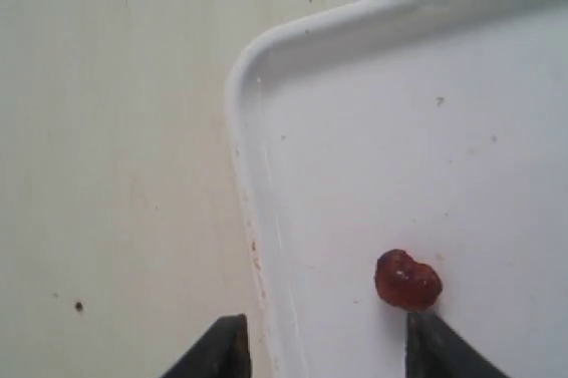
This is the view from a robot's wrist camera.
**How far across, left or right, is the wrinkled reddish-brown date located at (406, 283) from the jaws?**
right by 29mm

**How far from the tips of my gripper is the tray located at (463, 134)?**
101mm

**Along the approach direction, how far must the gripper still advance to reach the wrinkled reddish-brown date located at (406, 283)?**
55mm

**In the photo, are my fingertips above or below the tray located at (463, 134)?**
below

